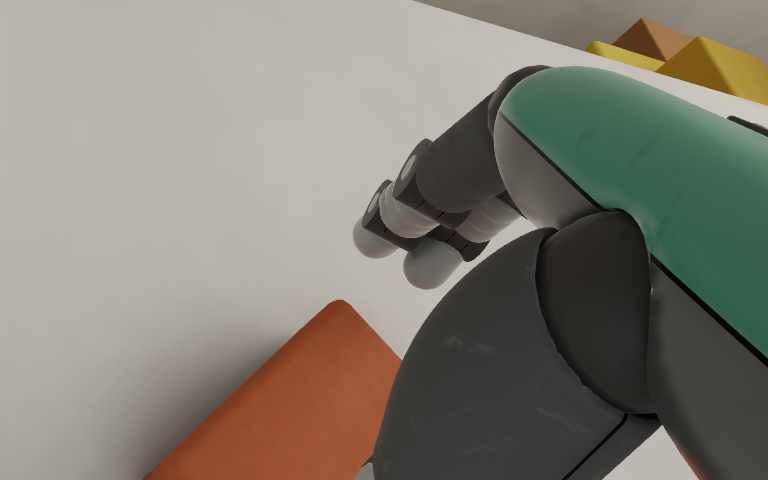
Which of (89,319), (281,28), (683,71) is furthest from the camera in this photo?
(683,71)

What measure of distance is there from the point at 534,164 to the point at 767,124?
80.5 cm

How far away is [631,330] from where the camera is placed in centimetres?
9.0

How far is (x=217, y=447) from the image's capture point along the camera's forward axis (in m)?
0.214

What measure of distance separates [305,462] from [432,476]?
0.130 m

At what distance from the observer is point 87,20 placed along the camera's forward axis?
1.065 feet

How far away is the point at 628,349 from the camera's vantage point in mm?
90

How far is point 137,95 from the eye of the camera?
31.8 centimetres

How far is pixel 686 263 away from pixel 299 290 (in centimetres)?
24.2

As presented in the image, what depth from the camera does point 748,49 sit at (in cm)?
262.8

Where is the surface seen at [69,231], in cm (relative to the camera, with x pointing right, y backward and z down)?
(-12.4, -26.7, -0.3)

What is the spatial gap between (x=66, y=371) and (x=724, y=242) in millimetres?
226

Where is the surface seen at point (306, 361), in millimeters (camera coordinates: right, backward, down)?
(-28, -248, 44)

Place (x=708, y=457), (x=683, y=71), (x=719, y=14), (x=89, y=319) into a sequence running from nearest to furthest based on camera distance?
(x=708, y=457), (x=89, y=319), (x=683, y=71), (x=719, y=14)

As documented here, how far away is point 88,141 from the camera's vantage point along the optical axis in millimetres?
292

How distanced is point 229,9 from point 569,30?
6.609 ft

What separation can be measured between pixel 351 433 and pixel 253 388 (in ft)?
0.129

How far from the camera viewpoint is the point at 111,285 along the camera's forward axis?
10.43 inches

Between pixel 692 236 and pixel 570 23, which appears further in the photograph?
pixel 570 23

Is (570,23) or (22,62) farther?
(570,23)

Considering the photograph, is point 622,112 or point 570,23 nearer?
point 622,112

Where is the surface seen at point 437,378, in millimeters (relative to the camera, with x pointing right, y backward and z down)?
(8, -105, 22)

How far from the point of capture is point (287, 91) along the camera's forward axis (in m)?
0.376
